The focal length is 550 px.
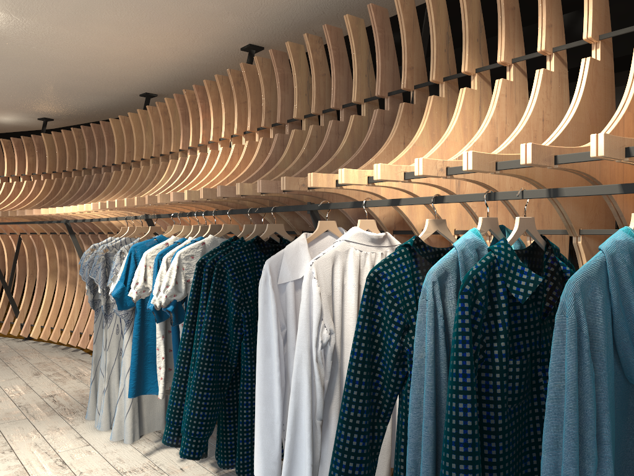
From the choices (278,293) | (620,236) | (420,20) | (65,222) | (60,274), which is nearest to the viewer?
(620,236)

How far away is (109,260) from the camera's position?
372 centimetres

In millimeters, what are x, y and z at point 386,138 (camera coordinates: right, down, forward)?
(372, -481, 2934)

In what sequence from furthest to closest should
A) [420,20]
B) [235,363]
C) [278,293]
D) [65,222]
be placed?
1. [65,222]
2. [420,20]
3. [235,363]
4. [278,293]

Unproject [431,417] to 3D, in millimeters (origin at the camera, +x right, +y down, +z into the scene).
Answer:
(307, 504, 1466)

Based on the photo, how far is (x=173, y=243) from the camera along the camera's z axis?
3.17 m

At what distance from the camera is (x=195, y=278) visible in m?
2.53

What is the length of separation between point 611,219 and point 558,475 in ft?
4.11

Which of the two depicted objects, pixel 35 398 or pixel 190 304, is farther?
pixel 35 398

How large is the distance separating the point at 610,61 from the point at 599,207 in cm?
58

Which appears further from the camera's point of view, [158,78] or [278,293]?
[158,78]

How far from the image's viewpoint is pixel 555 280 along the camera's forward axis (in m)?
1.60

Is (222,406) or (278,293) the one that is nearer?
(278,293)

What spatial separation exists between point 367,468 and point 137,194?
3859 mm

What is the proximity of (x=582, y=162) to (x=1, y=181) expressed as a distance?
7.43 m

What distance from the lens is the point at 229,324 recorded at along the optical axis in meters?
2.42

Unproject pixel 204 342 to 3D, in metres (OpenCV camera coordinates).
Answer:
(-0.48, 0.49, 2.35)

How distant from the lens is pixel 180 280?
2.71 metres

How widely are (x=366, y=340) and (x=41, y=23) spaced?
3.48 meters

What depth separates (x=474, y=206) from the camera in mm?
2202

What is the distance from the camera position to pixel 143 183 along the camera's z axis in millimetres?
5121

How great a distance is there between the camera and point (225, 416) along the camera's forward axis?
253 cm

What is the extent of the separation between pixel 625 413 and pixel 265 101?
9.68ft
